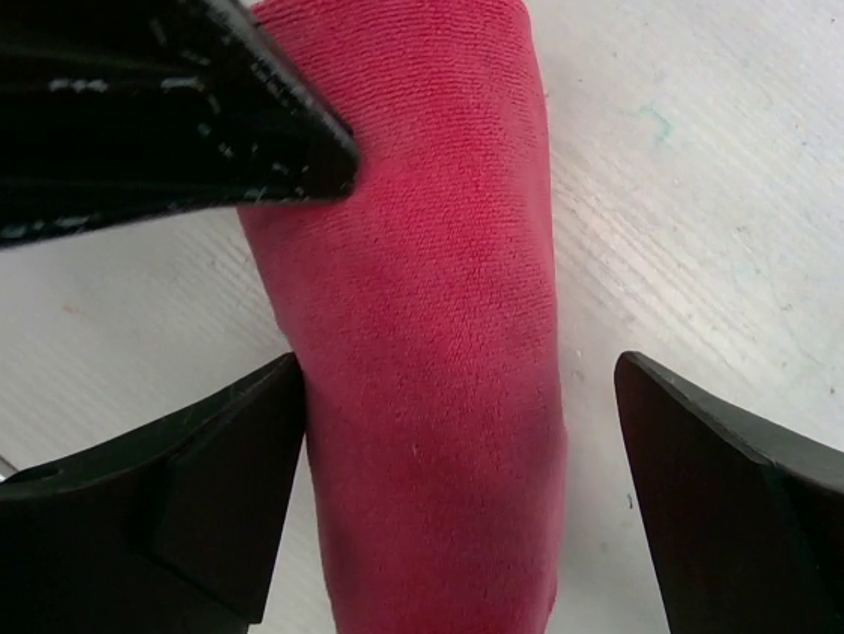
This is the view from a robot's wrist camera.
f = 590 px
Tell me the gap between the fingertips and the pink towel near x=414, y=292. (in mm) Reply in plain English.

Straight-line range from the fingertips to the pink towel near x=414, y=292: 34 millimeters.

